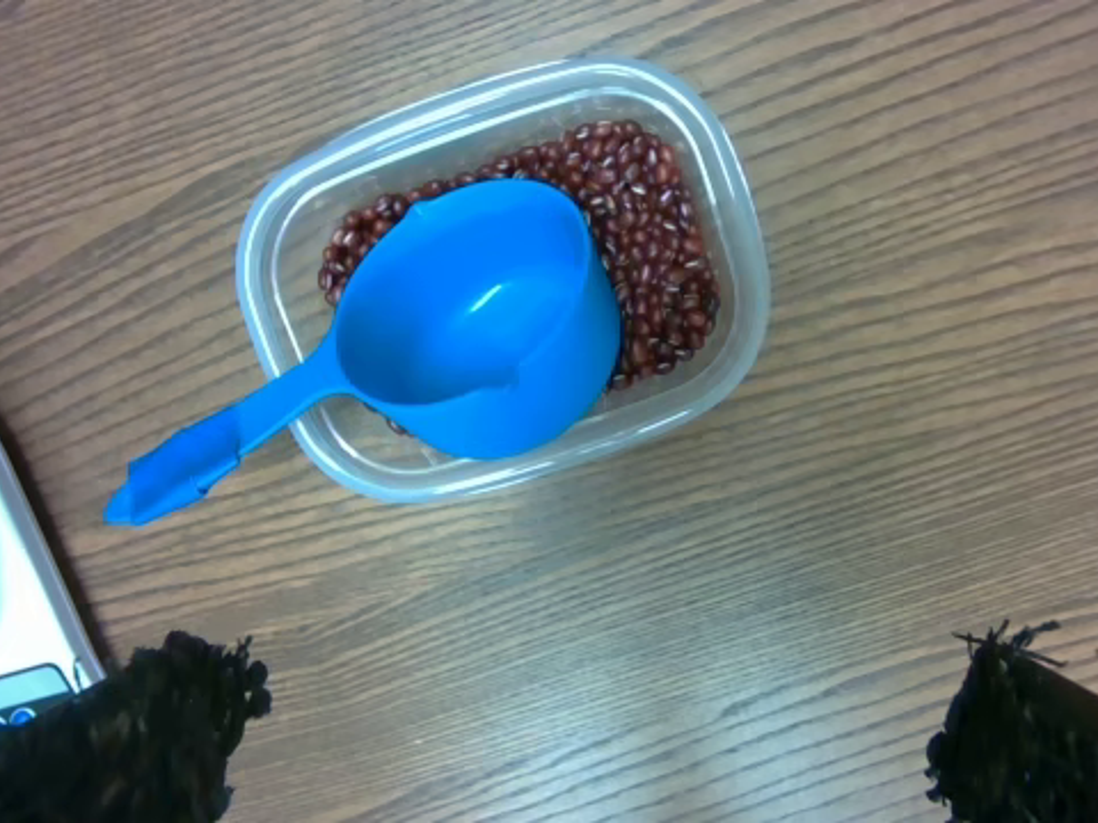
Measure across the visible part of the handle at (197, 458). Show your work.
Real size ≈ 8.6 cm
Endpoints: (108, 518), (337, 366)
Size in the image = √((337 - 108)² + (518 - 366)²) = 275 px
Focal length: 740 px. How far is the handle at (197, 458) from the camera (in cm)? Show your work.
Distance = focal length × real size / size in the image = 740 × 8.6 / 275 = 23.1 cm
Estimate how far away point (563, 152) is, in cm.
25.5
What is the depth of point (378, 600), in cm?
32.7
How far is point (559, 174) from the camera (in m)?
0.257
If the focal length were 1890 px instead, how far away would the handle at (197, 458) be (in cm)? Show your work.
Distance = focal length × real size / size in the image = 1890 × 8.6 / 275 = 59.1 cm
